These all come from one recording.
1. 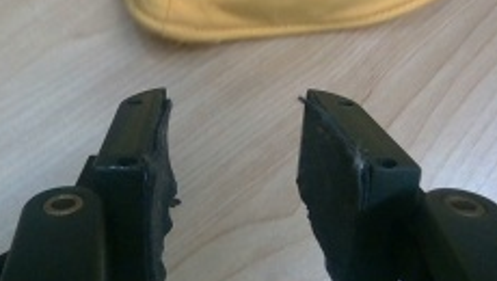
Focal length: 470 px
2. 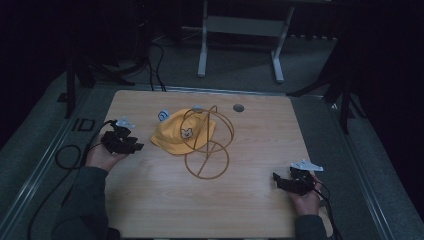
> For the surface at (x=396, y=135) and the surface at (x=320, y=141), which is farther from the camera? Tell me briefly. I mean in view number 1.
That would be the surface at (x=396, y=135).
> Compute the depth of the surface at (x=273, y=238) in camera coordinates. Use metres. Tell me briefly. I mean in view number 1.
The camera is 0.177 metres from the surface at (x=273, y=238).
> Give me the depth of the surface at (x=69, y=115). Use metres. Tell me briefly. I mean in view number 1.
It's 0.179 metres away.
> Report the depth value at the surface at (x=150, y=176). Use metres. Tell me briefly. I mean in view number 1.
0.079 metres or so.
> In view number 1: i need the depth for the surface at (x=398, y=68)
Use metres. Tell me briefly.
It's about 0.200 metres away.
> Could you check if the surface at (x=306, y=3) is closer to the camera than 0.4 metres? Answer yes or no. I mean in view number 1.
yes
